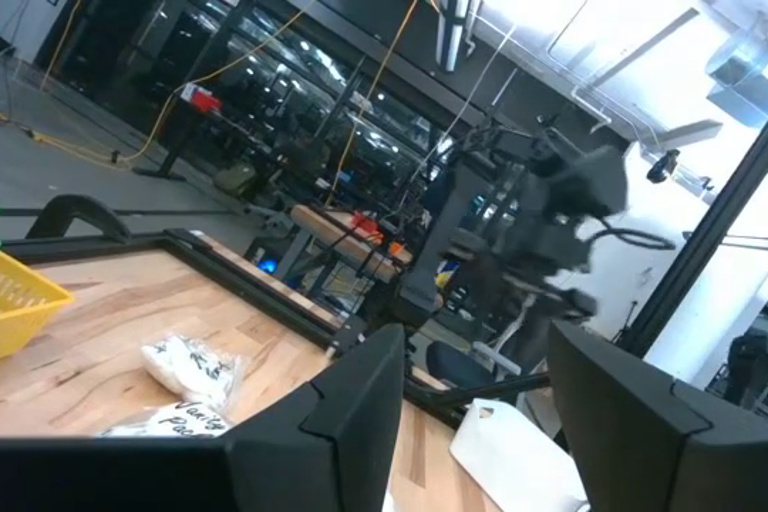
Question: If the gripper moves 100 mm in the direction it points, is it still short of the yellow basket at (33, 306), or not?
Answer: yes

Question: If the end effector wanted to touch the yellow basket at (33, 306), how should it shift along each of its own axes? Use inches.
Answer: The hand-frame displacement from the fingertips to the yellow basket at (33, 306) is 12.3 in left, 3.6 in down and 8.2 in forward.

